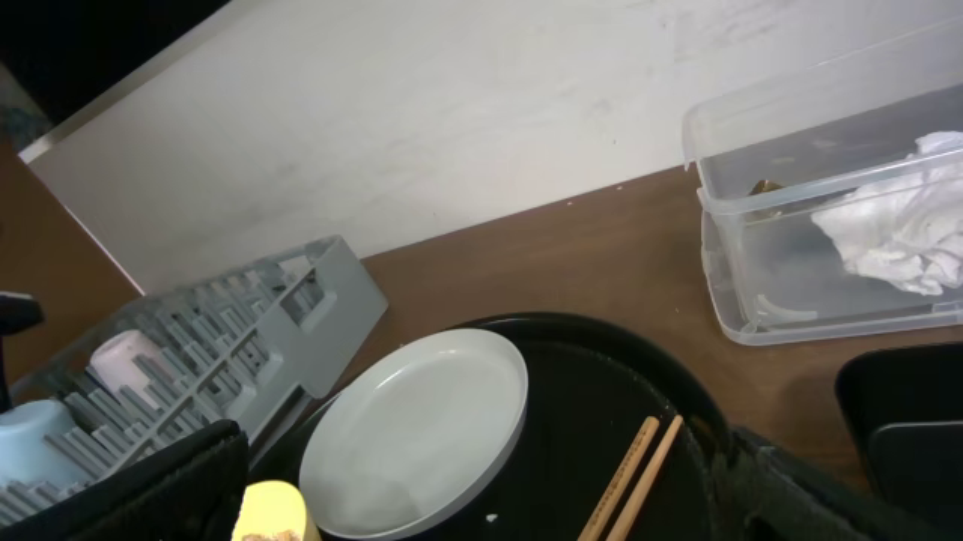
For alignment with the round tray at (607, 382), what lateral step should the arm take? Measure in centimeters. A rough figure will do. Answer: The lateral move that lines the hand up with the round tray at (607, 382) is 9 cm right.
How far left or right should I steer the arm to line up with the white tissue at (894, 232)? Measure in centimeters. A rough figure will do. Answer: To line the gripper up with the white tissue at (894, 232), it needs to move 22 cm right.
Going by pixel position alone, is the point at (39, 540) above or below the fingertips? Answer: The point at (39, 540) appears below the fingertips in the photo.
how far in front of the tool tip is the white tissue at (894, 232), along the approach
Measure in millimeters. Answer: The forward offset of the white tissue at (894, 232) from the gripper's fingertips along the gripper's axis is 176 mm.
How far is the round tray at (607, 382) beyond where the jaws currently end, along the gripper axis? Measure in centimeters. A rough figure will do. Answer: The forward distance from the fingertips along the gripper's pointing direction to the round tray at (607, 382) is 20 cm.
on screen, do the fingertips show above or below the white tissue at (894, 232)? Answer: The fingertips appear below the white tissue at (894, 232) in the picture.
